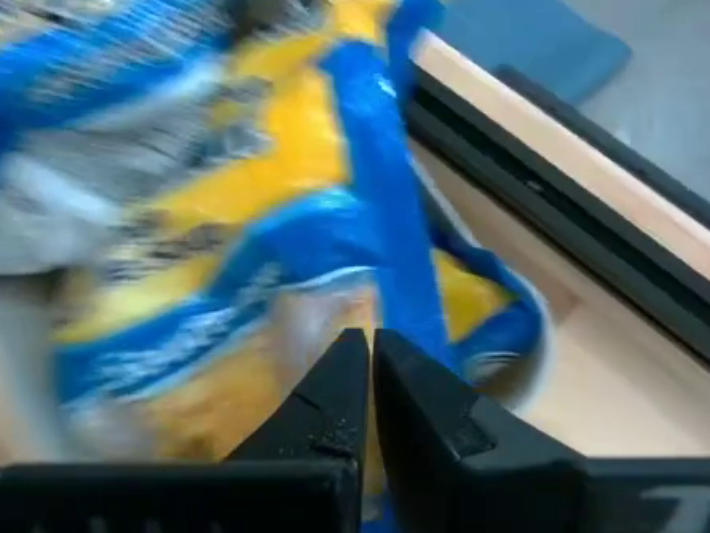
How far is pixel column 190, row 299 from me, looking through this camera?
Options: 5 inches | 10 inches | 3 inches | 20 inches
5 inches
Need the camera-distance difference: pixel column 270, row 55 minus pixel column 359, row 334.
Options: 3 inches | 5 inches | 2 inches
2 inches
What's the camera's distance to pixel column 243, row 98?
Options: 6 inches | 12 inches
6 inches
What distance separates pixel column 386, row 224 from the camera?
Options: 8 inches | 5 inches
5 inches
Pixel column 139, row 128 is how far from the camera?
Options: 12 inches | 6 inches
6 inches
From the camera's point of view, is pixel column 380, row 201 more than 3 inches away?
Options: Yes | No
Yes
